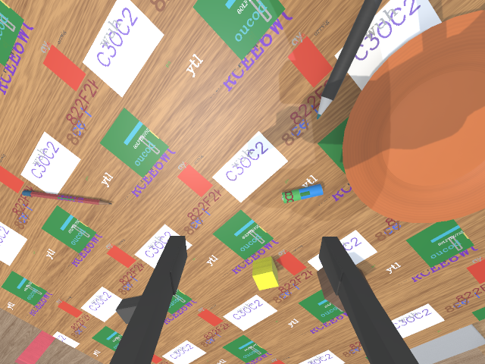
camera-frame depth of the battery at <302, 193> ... 27.8 centimetres
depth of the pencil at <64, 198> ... 31.4 centimetres
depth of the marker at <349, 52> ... 21.4 centimetres
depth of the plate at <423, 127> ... 24.5 centimetres
